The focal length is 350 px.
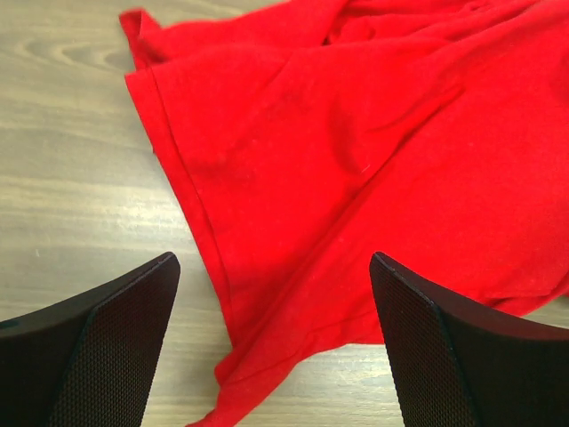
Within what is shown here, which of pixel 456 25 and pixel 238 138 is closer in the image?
pixel 238 138

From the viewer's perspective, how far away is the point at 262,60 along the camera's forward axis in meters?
0.256

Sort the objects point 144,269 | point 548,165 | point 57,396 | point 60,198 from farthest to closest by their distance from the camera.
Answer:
point 548,165 > point 60,198 > point 144,269 > point 57,396

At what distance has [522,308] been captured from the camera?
0.833ft

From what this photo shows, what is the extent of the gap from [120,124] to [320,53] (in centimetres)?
15.4

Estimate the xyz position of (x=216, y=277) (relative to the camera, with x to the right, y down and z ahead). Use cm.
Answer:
(-4.7, 4.1, 23.5)

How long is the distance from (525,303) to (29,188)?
35.7cm

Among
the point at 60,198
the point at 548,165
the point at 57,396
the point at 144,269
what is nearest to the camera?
the point at 57,396

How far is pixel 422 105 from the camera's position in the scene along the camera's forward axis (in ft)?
0.867

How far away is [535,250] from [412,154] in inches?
4.67

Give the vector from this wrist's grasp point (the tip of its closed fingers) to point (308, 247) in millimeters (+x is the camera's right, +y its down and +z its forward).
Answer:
(21, 2, 96)

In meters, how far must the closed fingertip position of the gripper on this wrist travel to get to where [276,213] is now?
0.097

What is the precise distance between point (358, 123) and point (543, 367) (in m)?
0.228

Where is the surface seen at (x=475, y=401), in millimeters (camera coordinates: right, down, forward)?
(37, 36, 68)

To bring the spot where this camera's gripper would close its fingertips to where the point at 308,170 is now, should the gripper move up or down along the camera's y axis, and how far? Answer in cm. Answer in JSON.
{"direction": "up", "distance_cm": 5.3}

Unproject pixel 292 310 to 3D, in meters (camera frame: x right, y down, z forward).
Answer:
(0.004, 0.061, 0.228)

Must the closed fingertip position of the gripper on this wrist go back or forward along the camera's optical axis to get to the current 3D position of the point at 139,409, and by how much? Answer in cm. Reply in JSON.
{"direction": "back", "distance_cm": 3.8}

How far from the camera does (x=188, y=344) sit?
0.231 m

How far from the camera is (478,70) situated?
272 millimetres

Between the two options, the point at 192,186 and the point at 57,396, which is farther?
the point at 192,186

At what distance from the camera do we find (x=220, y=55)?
0.252 metres

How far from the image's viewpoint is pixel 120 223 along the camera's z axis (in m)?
0.232

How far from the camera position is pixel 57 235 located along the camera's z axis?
0.226 meters

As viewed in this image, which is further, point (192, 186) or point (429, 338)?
point (192, 186)

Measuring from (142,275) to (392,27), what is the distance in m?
0.266

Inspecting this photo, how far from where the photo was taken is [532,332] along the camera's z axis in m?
0.066

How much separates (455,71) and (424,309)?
0.240 metres
